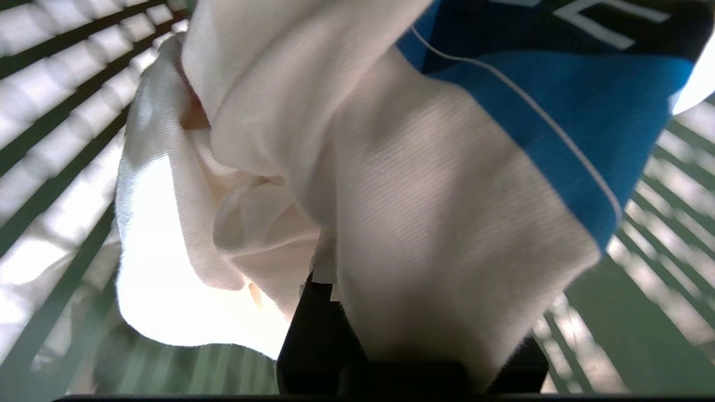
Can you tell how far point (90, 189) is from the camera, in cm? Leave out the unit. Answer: 36.7
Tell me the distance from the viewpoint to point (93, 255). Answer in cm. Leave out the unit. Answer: 41.8
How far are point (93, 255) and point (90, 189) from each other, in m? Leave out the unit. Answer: 0.098
